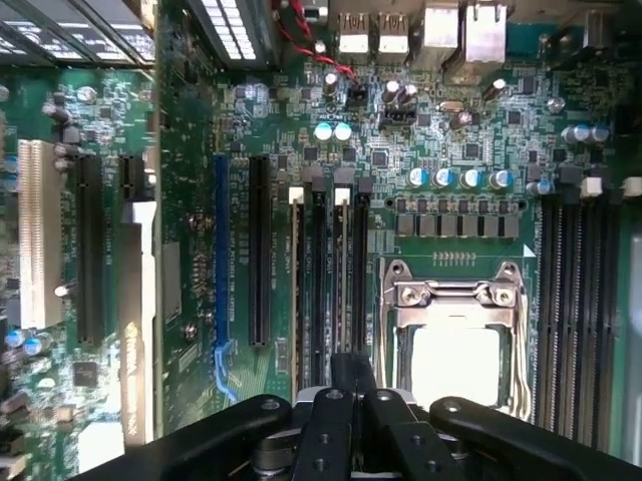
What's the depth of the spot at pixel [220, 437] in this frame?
8.9 cm.
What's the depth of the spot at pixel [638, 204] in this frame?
19.2 cm.
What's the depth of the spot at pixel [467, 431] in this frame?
9.5 cm.
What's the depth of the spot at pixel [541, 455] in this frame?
8.2 cm.
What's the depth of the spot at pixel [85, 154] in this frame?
18.4 cm.
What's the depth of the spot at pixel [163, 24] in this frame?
12.3 cm.
